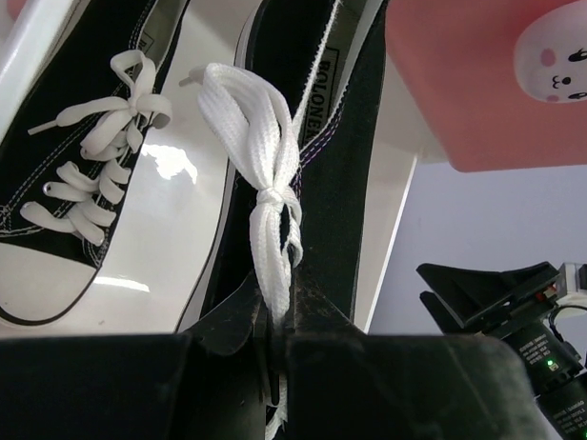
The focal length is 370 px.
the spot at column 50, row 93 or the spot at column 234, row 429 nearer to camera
spot at column 234, row 429
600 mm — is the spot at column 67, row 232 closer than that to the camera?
yes
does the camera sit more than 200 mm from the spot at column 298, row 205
no
